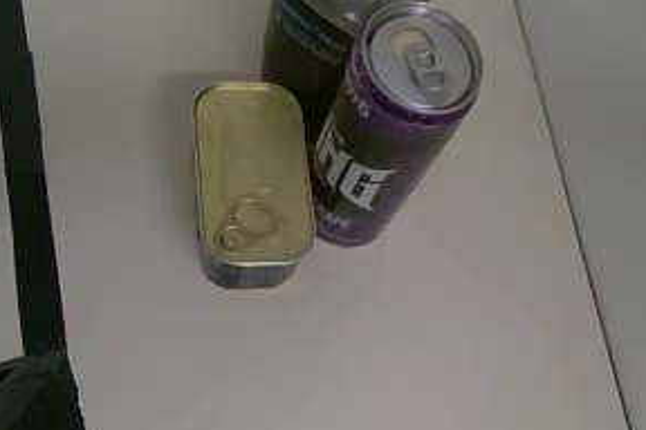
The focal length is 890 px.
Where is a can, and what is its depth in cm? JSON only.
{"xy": [416, 63], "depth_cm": 37.2}
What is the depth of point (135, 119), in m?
0.48
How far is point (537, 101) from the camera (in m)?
0.58
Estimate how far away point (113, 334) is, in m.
0.45
